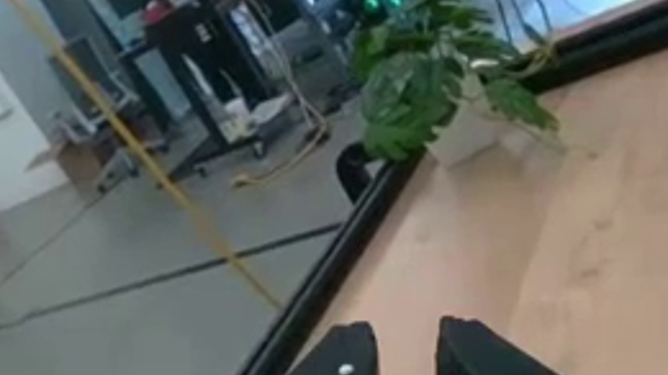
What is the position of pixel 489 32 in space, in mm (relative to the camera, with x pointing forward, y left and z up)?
(697, -129, 129)

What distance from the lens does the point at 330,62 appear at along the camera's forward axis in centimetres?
439.3

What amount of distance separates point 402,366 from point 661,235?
163 millimetres

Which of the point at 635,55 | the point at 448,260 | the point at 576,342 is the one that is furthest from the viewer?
the point at 635,55

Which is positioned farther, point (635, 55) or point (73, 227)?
point (73, 227)

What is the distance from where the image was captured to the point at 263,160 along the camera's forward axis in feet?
13.671

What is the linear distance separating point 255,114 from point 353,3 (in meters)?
0.781

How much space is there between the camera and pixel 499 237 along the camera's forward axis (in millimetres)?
564

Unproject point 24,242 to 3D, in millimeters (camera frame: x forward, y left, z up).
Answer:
(4774, 1796, -321)

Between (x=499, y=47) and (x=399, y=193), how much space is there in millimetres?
151

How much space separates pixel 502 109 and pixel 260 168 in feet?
11.548

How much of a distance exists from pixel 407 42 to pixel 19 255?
4527 mm

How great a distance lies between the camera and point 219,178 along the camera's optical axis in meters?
4.360

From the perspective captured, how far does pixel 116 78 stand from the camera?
15.773 feet

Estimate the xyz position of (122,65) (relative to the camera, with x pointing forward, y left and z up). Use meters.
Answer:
(4.772, 1.223, 0.701)

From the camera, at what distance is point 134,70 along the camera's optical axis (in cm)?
462.4

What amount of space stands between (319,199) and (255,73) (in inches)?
50.82

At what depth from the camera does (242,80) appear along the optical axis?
14.358 ft

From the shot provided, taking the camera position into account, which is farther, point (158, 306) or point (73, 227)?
point (73, 227)

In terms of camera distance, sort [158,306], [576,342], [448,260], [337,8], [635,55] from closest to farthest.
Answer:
[576,342] < [448,260] < [635,55] < [158,306] < [337,8]

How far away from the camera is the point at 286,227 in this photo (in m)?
3.230

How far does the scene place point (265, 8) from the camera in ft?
14.292

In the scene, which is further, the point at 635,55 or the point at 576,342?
the point at 635,55
